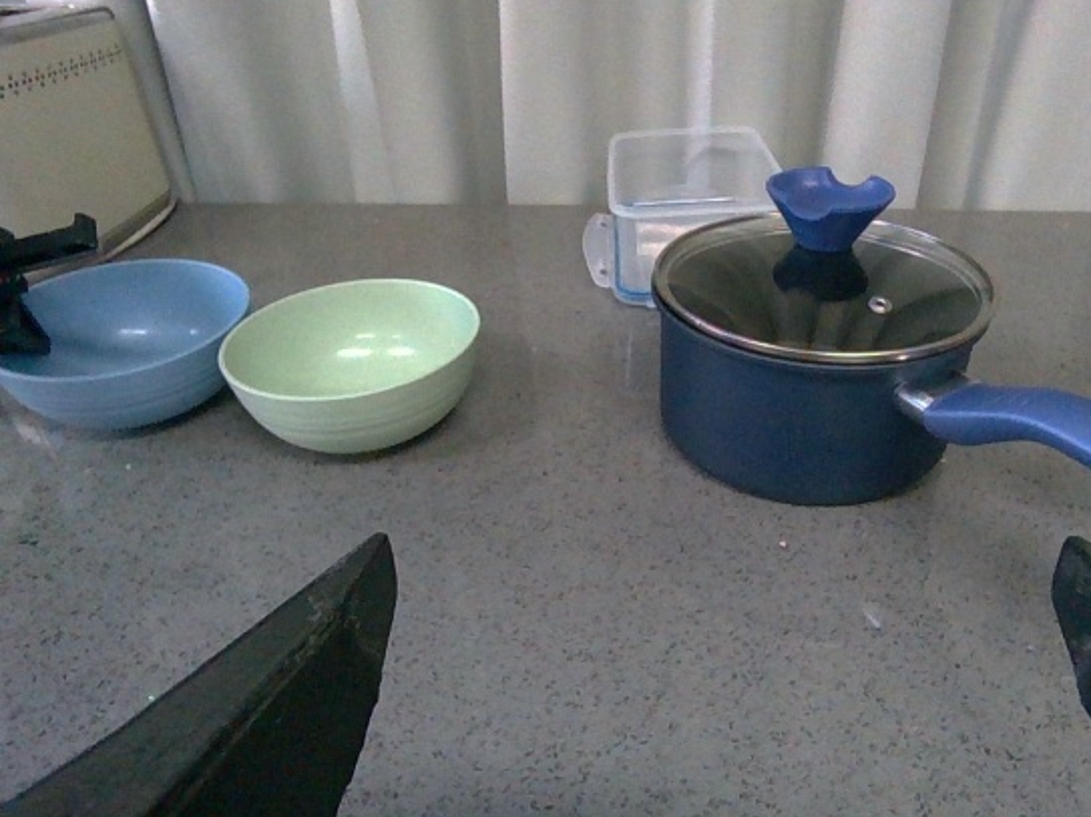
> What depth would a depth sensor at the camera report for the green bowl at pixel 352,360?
0.488 m
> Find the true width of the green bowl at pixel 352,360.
0.126 m
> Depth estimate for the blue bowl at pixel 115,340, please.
0.499 m
